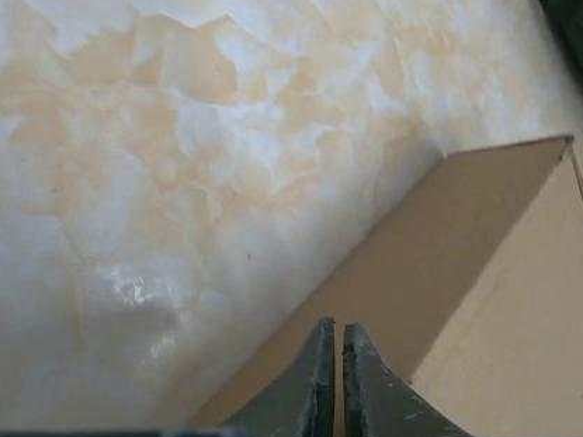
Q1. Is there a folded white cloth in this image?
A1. no

